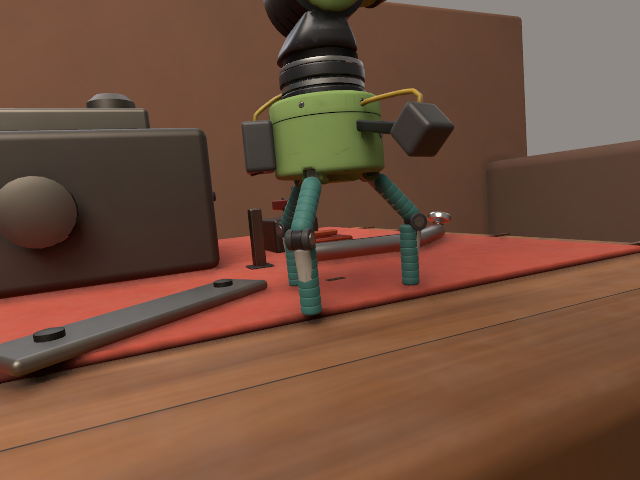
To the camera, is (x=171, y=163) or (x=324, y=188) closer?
(x=171, y=163)

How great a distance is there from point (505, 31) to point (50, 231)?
1.92 metres

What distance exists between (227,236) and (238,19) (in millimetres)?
682

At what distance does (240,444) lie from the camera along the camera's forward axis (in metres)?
0.15

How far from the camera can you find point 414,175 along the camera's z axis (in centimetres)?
167.2

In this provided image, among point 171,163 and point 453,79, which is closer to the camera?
point 171,163

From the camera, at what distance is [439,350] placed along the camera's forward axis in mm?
223

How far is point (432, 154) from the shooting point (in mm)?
262

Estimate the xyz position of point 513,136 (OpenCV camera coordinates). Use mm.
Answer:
(820, -439, 1862)

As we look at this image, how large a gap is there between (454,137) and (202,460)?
1.76 m

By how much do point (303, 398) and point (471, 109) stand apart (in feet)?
5.90

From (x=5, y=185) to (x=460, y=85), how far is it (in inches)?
65.54

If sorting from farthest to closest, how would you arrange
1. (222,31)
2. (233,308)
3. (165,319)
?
(222,31) > (233,308) > (165,319)

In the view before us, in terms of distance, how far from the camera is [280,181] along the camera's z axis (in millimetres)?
1461

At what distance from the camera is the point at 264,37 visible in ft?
4.64

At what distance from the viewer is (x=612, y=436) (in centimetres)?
16.0

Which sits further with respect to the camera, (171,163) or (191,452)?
(171,163)

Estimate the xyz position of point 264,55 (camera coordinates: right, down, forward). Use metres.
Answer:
(-0.179, -0.595, 1.417)

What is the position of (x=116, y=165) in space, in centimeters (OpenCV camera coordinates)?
(-22.1, -8.1, 47.8)

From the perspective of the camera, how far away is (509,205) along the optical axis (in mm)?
1721

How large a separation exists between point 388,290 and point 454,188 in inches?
59.63

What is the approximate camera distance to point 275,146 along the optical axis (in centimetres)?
31.5

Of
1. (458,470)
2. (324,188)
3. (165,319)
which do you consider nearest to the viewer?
(458,470)
